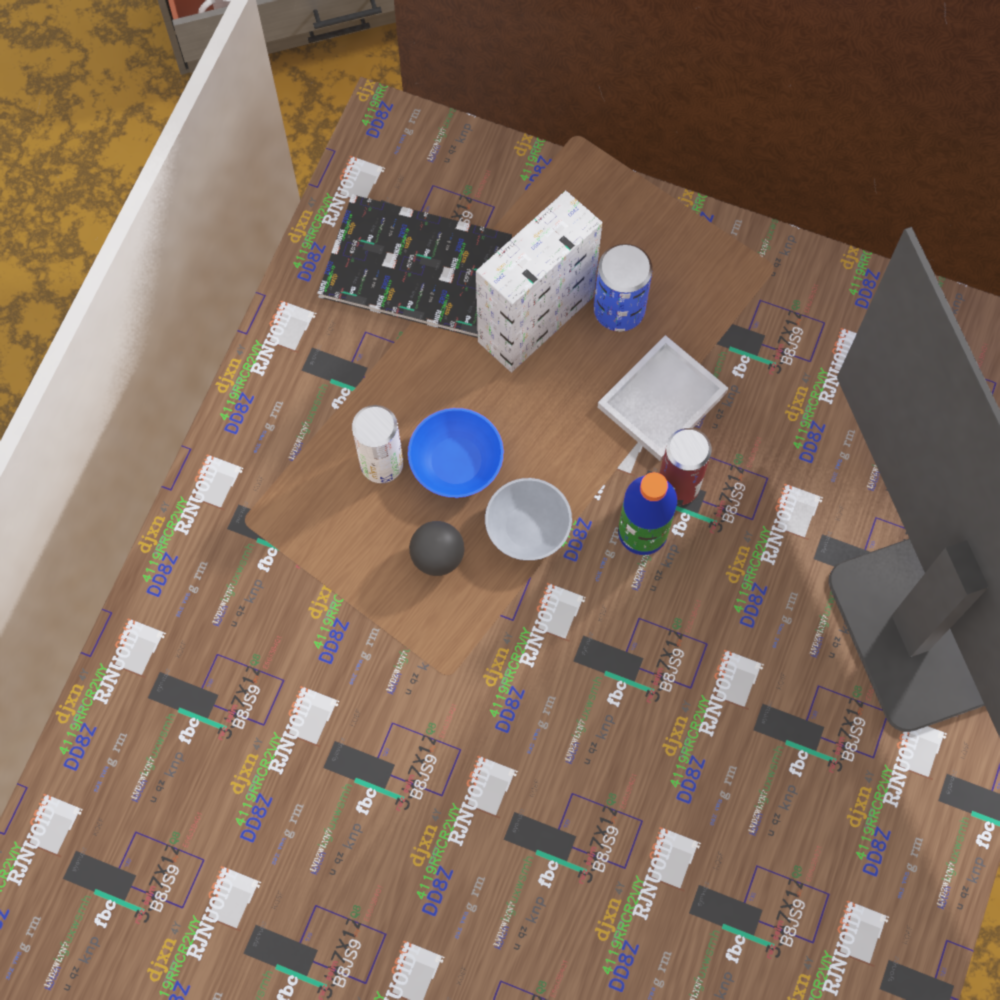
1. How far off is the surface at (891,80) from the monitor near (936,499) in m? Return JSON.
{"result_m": 0.58}
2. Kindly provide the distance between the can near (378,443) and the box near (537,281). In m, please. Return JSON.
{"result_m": 0.26}
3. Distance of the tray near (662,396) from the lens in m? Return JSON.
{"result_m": 2.20}
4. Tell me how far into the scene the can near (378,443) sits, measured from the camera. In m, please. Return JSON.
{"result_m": 2.04}
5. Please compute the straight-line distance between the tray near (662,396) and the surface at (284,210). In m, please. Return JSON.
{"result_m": 0.84}
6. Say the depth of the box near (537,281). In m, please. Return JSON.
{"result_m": 2.04}
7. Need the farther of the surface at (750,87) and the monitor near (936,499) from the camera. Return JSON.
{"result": "surface at (750,87)"}
